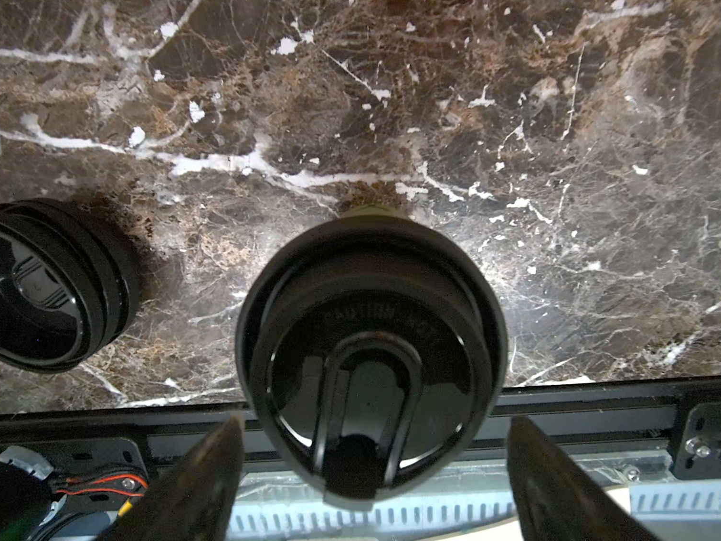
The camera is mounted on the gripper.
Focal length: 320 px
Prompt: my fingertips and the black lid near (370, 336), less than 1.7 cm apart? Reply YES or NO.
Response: NO

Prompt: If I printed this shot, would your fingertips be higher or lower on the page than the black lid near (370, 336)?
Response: lower

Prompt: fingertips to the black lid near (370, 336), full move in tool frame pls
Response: left by 0.2 cm, up by 3.0 cm, forward by 0.6 cm

